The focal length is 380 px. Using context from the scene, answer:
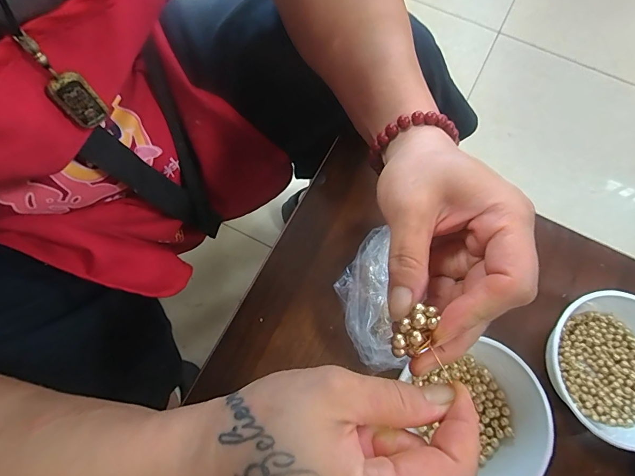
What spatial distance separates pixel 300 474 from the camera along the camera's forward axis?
127 millimetres

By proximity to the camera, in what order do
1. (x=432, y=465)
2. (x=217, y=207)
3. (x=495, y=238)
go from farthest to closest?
(x=217, y=207) > (x=495, y=238) > (x=432, y=465)

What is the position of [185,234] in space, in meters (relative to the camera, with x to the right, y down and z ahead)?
(-0.164, -0.005, 0.474)

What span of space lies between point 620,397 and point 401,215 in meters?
0.275

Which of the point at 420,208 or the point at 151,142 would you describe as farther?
the point at 151,142

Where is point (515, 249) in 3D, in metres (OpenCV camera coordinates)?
(0.090, 0.005, 0.170)

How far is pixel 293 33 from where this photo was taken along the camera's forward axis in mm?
316

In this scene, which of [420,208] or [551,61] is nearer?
[420,208]

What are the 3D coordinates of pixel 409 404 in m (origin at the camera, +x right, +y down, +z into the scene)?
(0.040, 0.072, 0.161)

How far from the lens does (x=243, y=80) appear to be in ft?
1.283

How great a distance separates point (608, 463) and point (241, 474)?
1.071 ft

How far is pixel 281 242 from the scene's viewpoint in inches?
13.73

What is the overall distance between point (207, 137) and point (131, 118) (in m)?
0.074

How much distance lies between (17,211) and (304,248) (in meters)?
0.252

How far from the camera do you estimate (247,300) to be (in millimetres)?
336

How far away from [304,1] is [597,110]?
1038 millimetres

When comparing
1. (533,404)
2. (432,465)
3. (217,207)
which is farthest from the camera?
(217,207)

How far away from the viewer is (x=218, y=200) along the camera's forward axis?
0.485 meters

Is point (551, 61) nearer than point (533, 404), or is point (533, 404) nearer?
point (533, 404)

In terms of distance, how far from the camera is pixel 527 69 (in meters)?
1.060

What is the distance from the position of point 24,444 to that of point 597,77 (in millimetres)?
1335

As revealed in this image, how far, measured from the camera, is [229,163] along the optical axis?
0.440 metres

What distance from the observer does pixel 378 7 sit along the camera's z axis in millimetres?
263
